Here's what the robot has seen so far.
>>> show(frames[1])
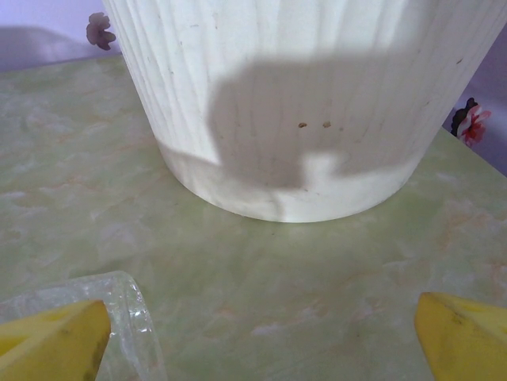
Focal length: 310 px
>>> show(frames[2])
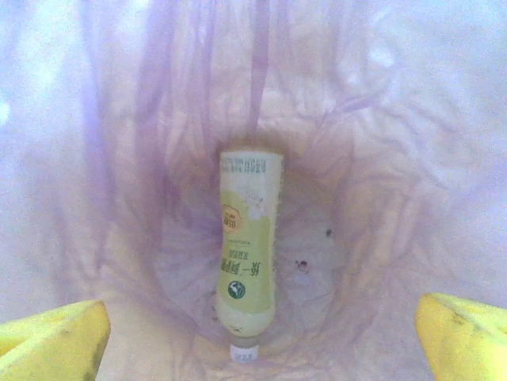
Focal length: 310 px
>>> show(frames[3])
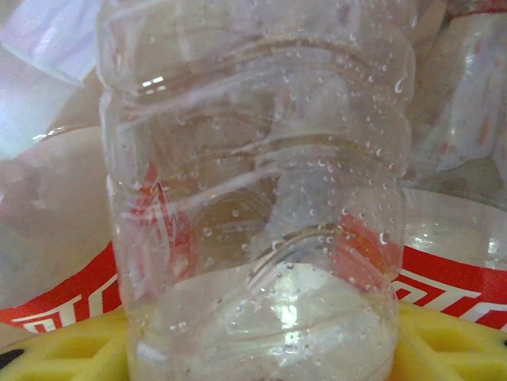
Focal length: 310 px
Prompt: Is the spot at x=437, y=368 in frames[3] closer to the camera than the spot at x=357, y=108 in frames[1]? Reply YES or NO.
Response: YES

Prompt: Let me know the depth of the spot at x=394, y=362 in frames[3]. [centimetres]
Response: 6.4 cm

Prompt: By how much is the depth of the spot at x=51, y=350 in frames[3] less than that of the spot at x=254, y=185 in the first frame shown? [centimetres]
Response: 11.3 cm

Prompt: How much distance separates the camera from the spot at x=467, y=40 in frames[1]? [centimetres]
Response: 12.3 cm

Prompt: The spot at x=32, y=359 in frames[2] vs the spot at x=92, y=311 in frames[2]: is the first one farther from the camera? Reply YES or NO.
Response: NO

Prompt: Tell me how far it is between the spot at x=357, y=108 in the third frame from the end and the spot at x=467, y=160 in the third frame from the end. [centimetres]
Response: 16.6 cm

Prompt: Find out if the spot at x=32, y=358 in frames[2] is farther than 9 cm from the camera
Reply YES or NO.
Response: NO

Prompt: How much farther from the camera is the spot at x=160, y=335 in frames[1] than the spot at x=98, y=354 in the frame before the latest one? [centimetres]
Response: 6.7 cm

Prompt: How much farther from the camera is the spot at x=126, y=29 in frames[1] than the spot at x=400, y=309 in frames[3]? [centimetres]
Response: 5.8 cm

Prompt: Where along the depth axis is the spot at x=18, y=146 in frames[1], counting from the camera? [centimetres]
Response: 25.7 cm

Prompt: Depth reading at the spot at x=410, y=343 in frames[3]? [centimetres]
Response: 6.3 cm

